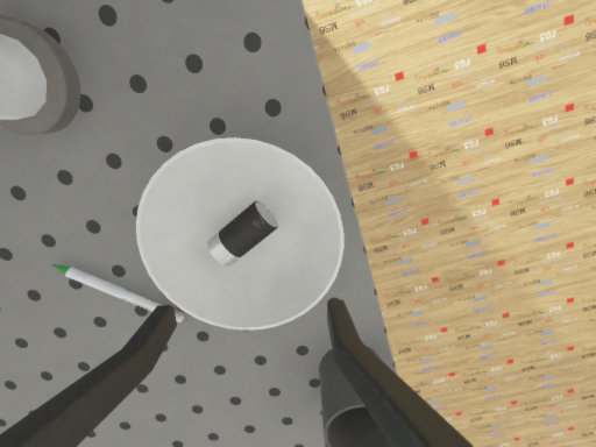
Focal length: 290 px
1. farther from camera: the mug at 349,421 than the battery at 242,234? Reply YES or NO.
YES.
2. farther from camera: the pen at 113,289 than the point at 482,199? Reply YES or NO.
NO.
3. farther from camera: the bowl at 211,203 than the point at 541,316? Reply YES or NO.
NO.
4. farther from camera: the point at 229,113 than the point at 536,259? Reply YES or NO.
NO.
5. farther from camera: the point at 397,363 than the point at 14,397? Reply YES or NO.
YES.
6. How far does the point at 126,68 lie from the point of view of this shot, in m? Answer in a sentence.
I'd say 0.254 metres.
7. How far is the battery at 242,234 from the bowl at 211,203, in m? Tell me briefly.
Best guess: 0.052 metres.
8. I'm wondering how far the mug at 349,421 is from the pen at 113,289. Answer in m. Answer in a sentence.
I get 0.301 metres.
